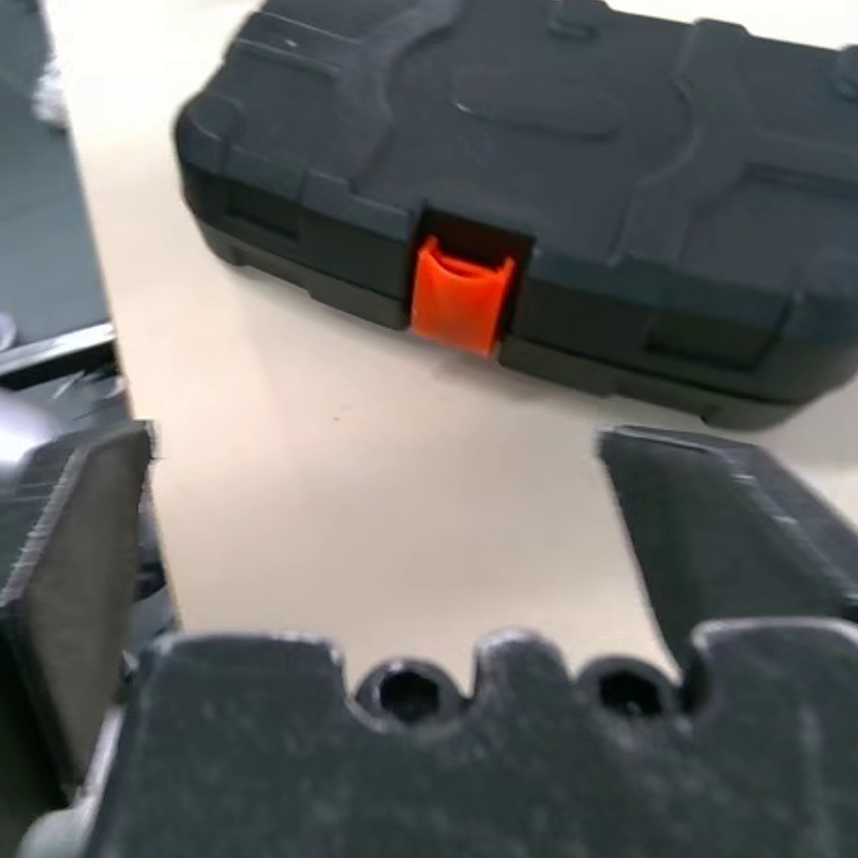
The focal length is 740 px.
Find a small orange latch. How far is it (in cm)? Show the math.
Location: (460, 294)
Edges: (416, 284), (501, 308)
Span in the image = sqrt((501 - 416)^2 + (308 - 284)^2) = 88 px
Physical span: about 2.8 cm
Distance from the camera = focal length * physical span / span in the image = 740 * 2.8 / 88 = 23.5 cm
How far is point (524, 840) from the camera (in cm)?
4.3
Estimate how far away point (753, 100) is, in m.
0.240
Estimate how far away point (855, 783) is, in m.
0.045
